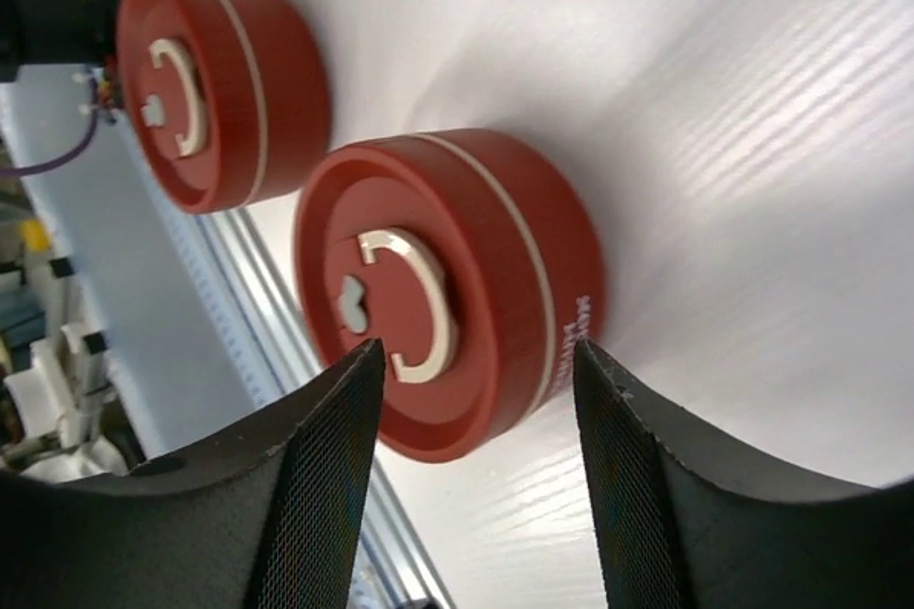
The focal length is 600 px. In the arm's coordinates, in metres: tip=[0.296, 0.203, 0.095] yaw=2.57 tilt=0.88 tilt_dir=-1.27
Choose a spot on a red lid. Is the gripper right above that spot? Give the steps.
Red lid: pixel (447, 247)
Where the gripper would land: (638, 265)
Offset right in the picture: about -0.034 m
Offset up in the picture: about 0.012 m
Picture right, in the arm's axes = (cos(yaw), sin(yaw)) = (cos(2.57), sin(2.57)) = (-0.841, 0.541)
Picture up, in the arm's axes = (-sin(yaw), cos(yaw)) = (-0.541, -0.841)
Move = offset right * picture right + offset up * picture up = -0.034 * (-0.841, 0.541) + 0.012 * (-0.541, -0.841) = (0.022, -0.028) m
Goal = tip + move = (0.296, 0.203) + (0.022, -0.028) = (0.318, 0.175) m
Length of the move = sqrt(0.022^2 + (-0.028)^2) = 0.036 m
Lined up (within 0.02 m)? 0.036 >= 0.02, so no
